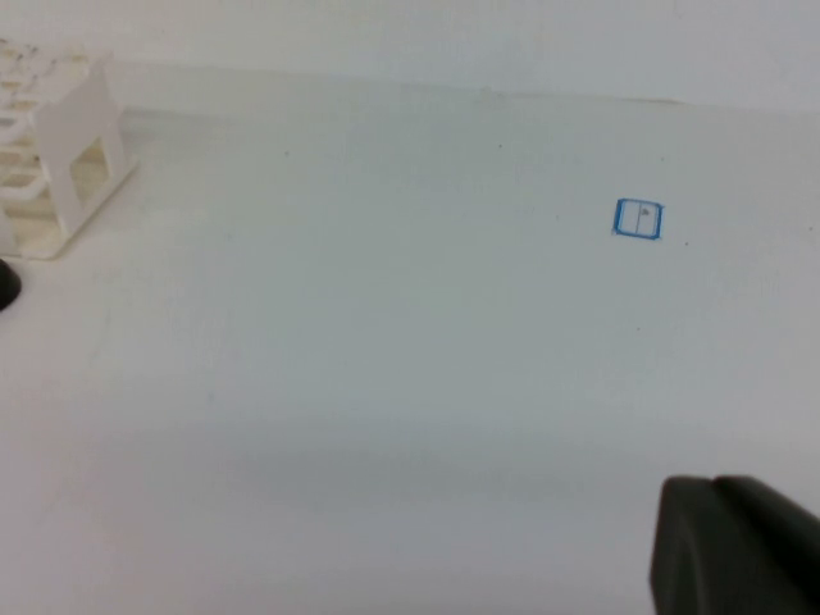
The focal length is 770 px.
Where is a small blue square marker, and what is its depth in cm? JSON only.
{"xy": [638, 218], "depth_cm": 46.1}
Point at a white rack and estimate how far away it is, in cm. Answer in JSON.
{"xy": [64, 160], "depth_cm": 41.1}
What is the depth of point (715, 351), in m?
0.377
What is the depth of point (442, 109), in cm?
55.4
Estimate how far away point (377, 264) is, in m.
0.421
